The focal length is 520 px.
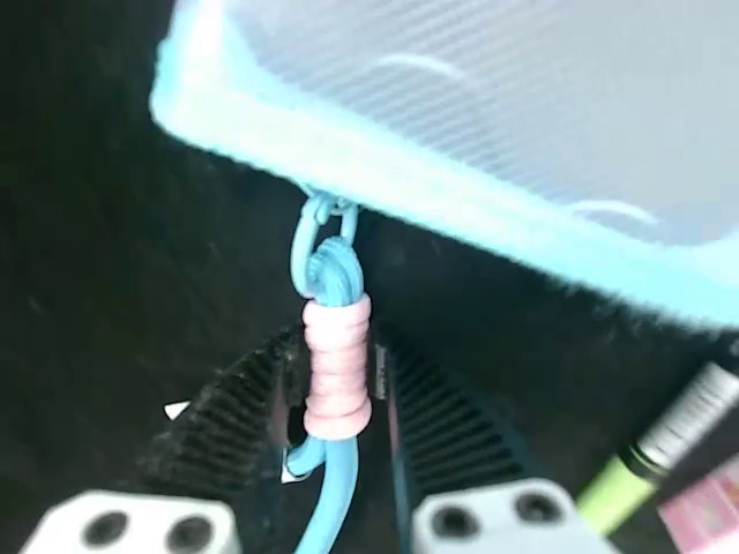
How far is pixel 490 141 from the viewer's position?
10.9 centimetres

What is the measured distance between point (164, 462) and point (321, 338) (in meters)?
0.044

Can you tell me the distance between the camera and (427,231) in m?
0.119

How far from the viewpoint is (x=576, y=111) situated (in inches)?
4.14

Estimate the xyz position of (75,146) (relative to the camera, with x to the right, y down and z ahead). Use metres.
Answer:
(-0.062, -0.027, 0.114)

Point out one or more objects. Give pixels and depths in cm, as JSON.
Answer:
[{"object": "pouch", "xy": [485, 115], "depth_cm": 10.6}]

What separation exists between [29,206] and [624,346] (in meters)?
0.146

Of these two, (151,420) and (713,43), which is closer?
(713,43)

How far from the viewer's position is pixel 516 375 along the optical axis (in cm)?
13.5

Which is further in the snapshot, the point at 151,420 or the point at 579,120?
the point at 151,420

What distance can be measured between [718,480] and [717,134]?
0.097m

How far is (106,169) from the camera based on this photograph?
4.56 inches

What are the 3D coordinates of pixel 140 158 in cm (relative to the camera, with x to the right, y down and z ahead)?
(-4.8, -2.4, 11.4)

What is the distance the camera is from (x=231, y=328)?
0.440 ft

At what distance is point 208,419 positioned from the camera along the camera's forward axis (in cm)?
9.5

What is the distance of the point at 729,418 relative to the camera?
136 millimetres

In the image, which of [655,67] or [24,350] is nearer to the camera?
[655,67]

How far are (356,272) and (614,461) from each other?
9.1 centimetres
